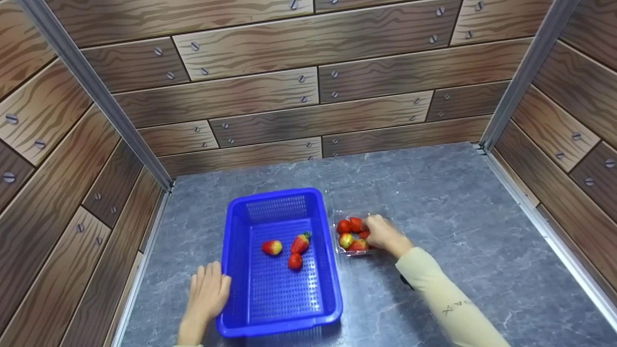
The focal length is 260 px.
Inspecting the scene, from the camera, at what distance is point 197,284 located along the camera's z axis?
58.1cm

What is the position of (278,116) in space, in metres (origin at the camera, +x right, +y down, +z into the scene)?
(-0.064, -0.162, 0.831)

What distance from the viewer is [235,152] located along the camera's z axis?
94.0 centimetres

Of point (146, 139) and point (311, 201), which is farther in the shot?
point (146, 139)

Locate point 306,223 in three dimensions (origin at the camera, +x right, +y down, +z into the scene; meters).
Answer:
(0.022, 0.168, 0.787)

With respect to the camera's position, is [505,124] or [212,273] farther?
[505,124]

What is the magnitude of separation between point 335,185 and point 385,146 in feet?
0.825

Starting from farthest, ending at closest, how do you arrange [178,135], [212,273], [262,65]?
[178,135], [262,65], [212,273]

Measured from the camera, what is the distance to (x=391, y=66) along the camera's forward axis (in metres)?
0.734

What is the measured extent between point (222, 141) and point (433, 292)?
2.373ft

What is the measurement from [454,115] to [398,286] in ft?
1.916

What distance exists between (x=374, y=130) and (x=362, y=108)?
0.366 ft

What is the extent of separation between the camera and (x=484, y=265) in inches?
26.09

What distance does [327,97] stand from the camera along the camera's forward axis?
78.9 cm

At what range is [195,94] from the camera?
29.80 inches

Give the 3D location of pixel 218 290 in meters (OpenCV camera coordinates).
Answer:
(-0.171, 0.263, 0.559)

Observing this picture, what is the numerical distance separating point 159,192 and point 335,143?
67.1 centimetres

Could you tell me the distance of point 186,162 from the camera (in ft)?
3.144

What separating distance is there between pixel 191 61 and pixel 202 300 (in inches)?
22.70

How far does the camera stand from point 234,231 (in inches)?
27.62

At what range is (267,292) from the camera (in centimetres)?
67.0

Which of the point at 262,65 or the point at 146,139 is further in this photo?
the point at 146,139

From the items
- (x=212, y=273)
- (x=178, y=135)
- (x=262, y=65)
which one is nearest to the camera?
(x=212, y=273)
